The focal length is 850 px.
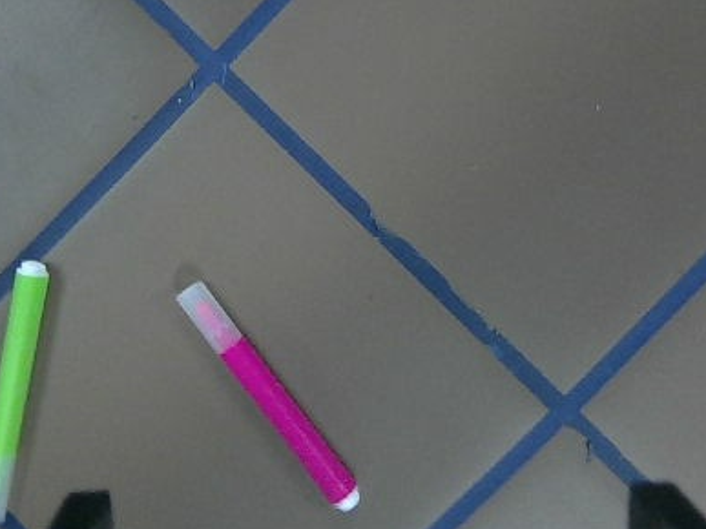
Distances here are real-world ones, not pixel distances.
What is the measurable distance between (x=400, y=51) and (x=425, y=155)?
0.052 m

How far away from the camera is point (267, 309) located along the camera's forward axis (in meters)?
0.422

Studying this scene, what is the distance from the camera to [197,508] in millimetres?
431

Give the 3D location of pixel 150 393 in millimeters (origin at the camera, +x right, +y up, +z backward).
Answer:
(-102, -64, -427)

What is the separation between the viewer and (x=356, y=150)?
413 mm

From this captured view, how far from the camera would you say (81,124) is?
41.4cm

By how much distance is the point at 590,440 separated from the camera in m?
0.424

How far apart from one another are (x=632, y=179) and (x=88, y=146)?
0.872ft

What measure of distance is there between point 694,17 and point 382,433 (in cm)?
24.9

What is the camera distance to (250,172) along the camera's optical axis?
1.362ft

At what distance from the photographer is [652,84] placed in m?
0.407

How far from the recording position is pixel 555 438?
16.69 inches

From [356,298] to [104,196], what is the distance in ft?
0.445

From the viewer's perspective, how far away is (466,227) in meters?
0.416

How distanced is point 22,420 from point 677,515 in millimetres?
360

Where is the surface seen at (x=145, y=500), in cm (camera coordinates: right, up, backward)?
(-10.5, -11.9, -43.2)

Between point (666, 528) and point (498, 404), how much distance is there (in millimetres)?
289

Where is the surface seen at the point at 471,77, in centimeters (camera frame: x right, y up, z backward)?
(5.7, 9.0, -40.8)
